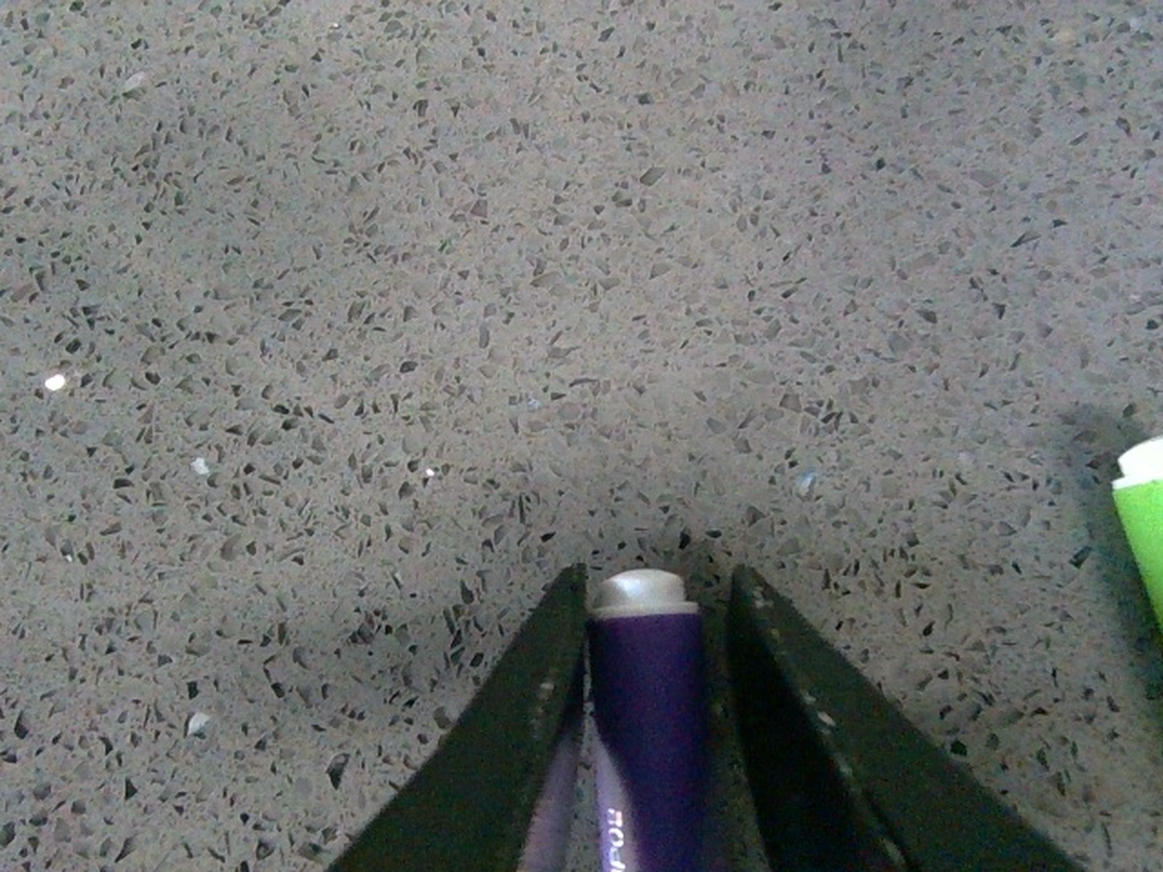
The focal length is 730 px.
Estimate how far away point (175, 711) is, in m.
0.107
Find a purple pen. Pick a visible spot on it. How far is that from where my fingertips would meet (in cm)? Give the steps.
Where the fingertips would meet: at (645, 599), depth ≈ 10.2 cm
Purple pen: at (647, 671), depth ≈ 8.8 cm
Forward = object depth - fingertip depth = 8.8 - 10.2 = -1.4 cm
Right of the fingertips ≈ -0.1 cm
Down from the fingertips ≈ 0.6 cm
Distance = √(forward² + right² + down²) = √((-1.4)² + (-0.1)² + 0.6²) = 1.5 cm
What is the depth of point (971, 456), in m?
0.107
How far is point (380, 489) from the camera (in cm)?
11.3
